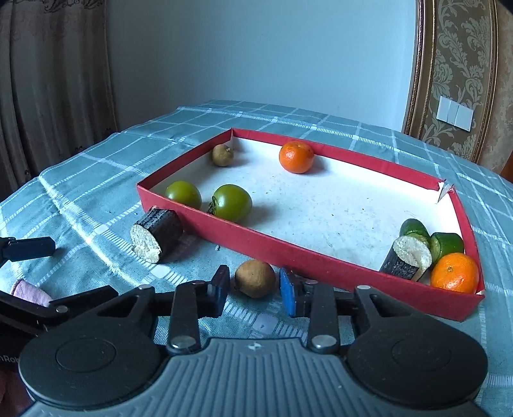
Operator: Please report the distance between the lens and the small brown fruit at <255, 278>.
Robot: 0.148 meters.
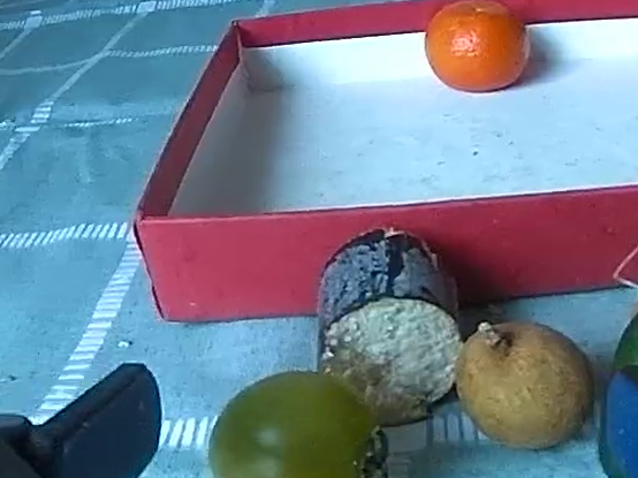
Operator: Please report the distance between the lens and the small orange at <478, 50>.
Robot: 0.348 meters.
